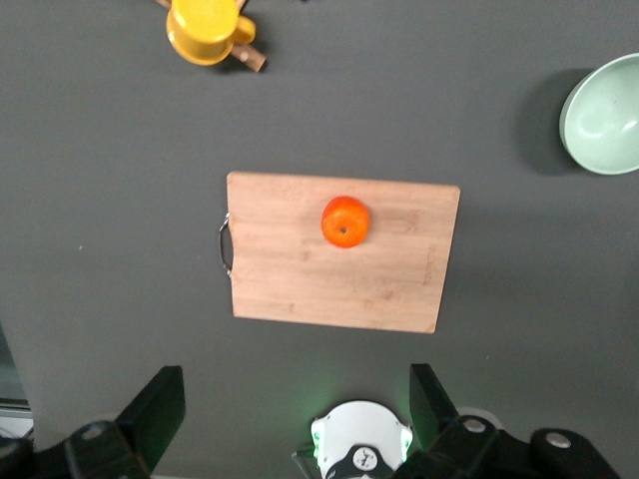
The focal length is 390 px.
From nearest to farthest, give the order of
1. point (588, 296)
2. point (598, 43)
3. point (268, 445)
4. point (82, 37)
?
point (598, 43)
point (82, 37)
point (588, 296)
point (268, 445)

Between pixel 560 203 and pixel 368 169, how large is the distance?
27.6 cm

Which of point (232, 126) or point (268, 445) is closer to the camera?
point (232, 126)

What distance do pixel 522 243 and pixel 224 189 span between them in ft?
1.473

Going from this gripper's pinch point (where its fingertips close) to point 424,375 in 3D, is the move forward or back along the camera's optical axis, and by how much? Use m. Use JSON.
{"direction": "back", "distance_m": 0.027}

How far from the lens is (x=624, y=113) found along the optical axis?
488 mm

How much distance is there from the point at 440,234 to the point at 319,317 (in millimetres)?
231

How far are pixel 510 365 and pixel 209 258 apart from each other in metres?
0.530

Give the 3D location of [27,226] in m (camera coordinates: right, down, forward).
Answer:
(-0.478, -0.029, 0.621)

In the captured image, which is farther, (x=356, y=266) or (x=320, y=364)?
(x=320, y=364)

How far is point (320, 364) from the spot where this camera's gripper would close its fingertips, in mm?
533

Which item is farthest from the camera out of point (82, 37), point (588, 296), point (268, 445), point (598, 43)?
point (268, 445)

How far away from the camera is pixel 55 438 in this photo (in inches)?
31.39

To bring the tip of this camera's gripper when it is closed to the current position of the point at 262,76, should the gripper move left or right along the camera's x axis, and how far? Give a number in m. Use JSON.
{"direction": "left", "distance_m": 0.070}

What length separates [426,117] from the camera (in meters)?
0.516

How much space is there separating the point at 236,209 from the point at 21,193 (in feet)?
1.136

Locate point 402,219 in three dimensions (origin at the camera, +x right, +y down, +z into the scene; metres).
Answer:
(0.115, -0.035, 0.555)

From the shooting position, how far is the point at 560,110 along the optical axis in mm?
500

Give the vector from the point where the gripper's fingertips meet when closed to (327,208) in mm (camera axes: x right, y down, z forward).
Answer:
(18, -111, 363)

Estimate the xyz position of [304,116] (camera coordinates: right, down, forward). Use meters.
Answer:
(-0.025, -0.174, 0.528)

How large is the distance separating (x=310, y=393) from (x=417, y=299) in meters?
0.271

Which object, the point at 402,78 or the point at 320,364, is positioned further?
the point at 320,364

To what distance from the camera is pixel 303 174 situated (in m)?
0.557

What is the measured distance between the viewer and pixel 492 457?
9.6 cm

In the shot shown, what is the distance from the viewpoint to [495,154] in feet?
1.727

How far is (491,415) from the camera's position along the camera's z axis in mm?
689

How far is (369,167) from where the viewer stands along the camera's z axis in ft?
1.790
